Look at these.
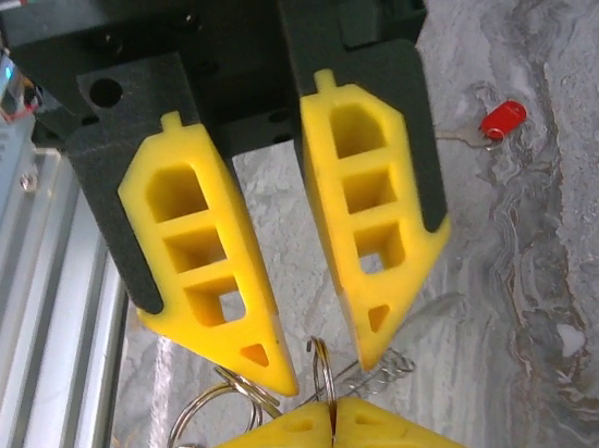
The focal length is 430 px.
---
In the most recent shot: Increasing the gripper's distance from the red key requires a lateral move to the left.
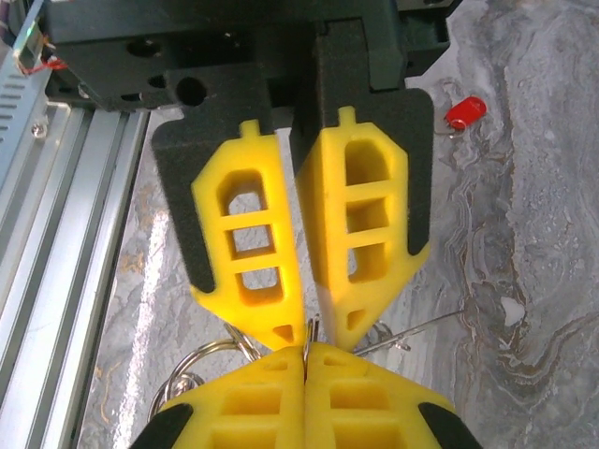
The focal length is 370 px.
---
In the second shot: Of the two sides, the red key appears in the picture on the right.
